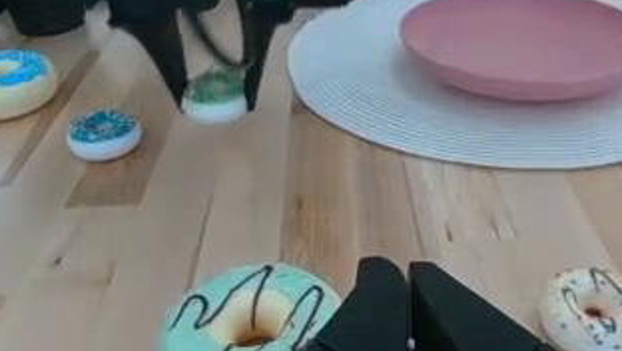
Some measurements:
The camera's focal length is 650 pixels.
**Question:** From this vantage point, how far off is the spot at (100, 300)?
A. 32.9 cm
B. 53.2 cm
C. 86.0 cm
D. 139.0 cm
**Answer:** A

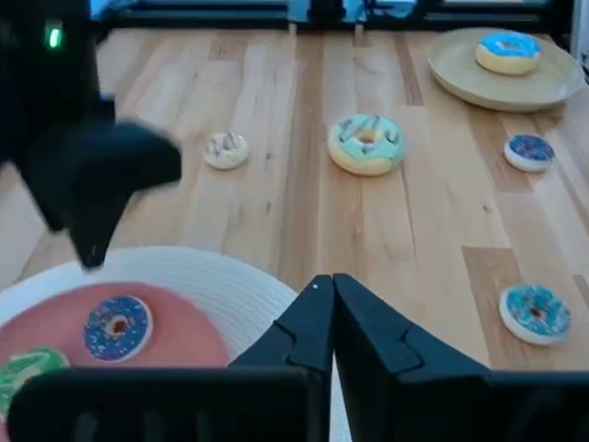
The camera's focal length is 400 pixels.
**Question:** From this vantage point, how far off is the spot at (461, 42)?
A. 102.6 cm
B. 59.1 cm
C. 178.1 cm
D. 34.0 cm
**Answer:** B

